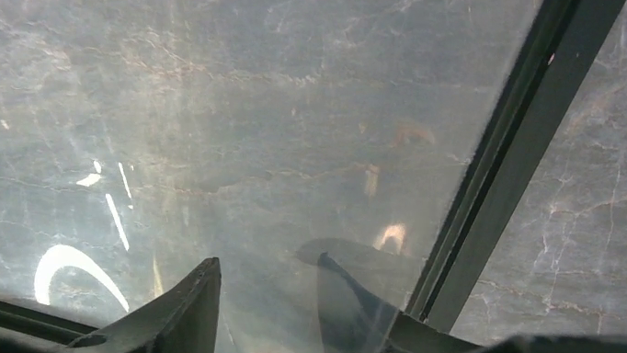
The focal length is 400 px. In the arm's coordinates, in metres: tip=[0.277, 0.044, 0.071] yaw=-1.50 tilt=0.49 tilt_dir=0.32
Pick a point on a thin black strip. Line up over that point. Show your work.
Thin black strip: at (571, 27)
Spot straight below the gripper: (287, 203)
Error right in the picture ≈ 0.114 m
Error up in the picture ≈ 0.083 m
Picture right, in the arm's axes = (cos(yaw), sin(yaw)) = (cos(-1.50), sin(-1.50)) = (0.071, -0.997)
Picture up, in the arm's axes = (-sin(yaw), cos(yaw)) = (0.997, 0.071)
Move = error right × picture right + error up × picture up = 0.114 × (0.071, -0.997) + 0.083 × (0.997, 0.071) = (0.091, -0.108) m
New position = tip + move = (0.277, 0.044) + (0.091, -0.108) = (0.368, -0.064) m
Distance to move = √(0.091² + (-0.108)²) = 0.141 m
Lined up before the move (within 0.02 m)? 0.141 ≥ 0.02, so no
